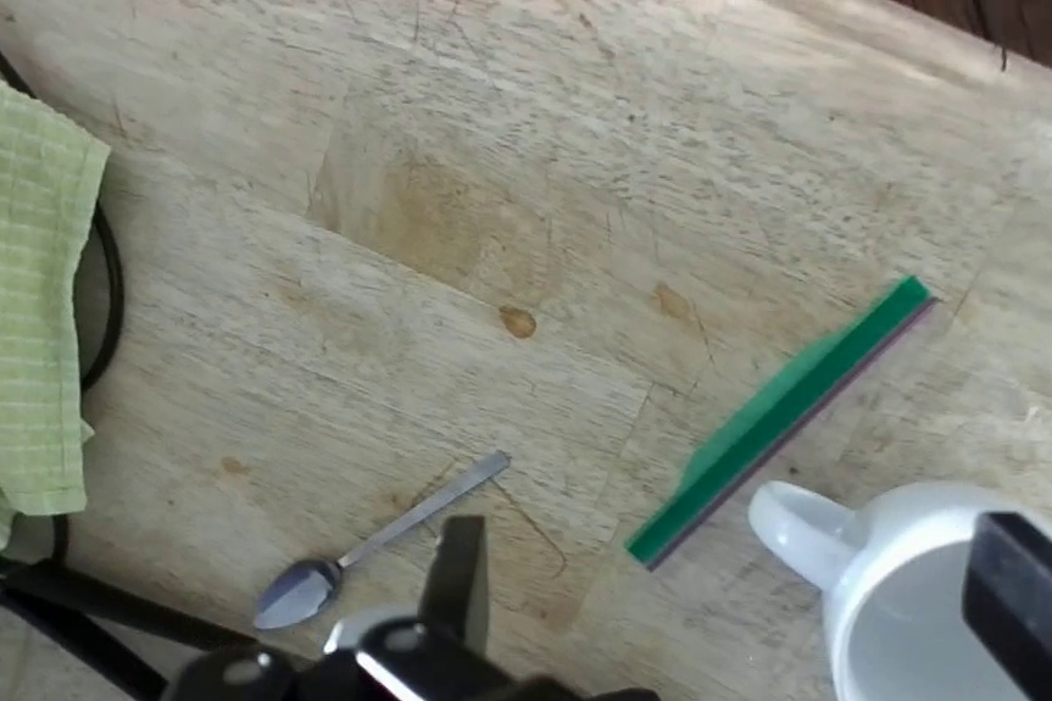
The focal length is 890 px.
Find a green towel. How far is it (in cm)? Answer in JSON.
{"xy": [6, 290], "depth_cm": 39.7}
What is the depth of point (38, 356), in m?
0.409
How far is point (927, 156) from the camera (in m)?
0.348
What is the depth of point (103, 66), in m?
0.399
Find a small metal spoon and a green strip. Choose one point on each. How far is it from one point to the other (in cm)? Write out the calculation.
Small metal spoon: pixel (406, 522), depth ≈ 41.7 cm
Green strip: pixel (785, 418), depth ≈ 37.9 cm
Difference in the image plane ≈ 17.4 cm
Depth difference = 41.7 - 37.9 = 3.8 cm
Total distance = √(difference in the image plane² + depth difference²) = √(17.4² + 3.8²) = 17.8 cm
